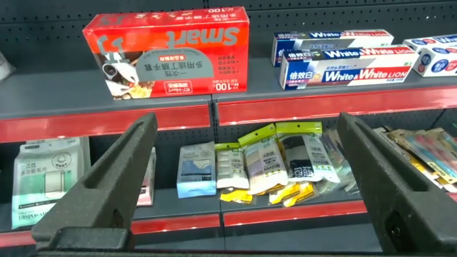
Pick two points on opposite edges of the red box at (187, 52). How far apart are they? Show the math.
Actual size ≈ 23.2 cm
Endpoints: (95, 57), (247, 49)
Size in pixels = √((247 − 95)² + (57 − 49)²) = 152 px
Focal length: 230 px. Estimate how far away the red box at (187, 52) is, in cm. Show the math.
Depth = focal length × actual size ÷ size in pixels = 230 × 23.2 ÷ 152 = 35.1 cm
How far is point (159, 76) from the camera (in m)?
0.380
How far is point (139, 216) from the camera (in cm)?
68.2
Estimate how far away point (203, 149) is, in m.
0.815
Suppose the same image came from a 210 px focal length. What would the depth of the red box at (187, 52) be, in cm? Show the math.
Depth = focal length × actual size ÷ size in pixels = 210 × 23.2 ÷ 152 = 32.1 cm
